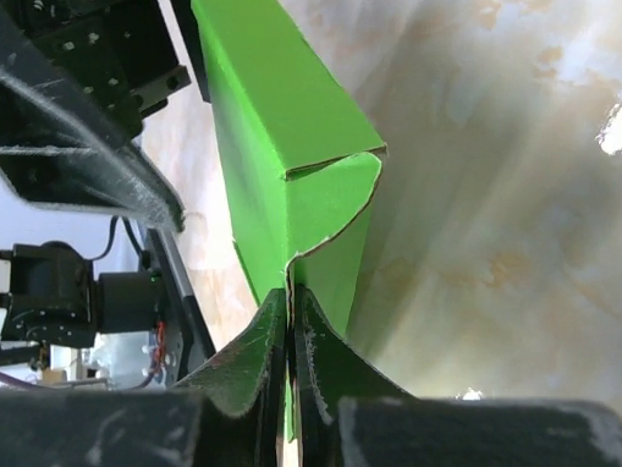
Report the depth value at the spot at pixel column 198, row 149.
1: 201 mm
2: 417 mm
2
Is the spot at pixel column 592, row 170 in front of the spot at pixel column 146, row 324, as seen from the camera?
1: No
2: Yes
2
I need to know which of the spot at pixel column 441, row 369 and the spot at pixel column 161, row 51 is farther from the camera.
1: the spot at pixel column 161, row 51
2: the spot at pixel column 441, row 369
1
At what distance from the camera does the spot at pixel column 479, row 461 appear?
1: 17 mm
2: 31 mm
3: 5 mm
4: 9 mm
2
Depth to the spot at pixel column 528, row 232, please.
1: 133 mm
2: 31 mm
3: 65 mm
1
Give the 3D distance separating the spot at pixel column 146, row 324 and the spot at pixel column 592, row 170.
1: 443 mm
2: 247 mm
1
